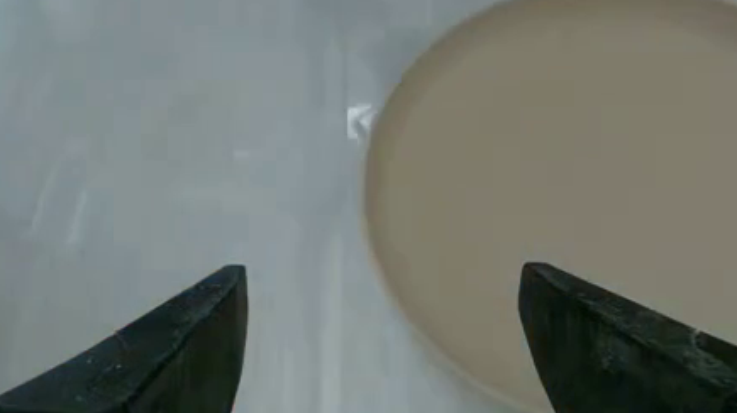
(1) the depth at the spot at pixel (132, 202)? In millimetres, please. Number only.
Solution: 300
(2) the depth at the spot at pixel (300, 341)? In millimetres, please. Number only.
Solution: 253
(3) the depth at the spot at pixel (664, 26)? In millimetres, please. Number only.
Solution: 257
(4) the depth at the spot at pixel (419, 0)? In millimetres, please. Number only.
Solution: 317
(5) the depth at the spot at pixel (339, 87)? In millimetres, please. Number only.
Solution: 304
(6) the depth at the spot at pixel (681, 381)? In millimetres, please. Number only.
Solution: 66
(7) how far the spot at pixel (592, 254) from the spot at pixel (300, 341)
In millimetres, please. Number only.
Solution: 133
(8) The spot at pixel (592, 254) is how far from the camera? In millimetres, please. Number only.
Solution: 237
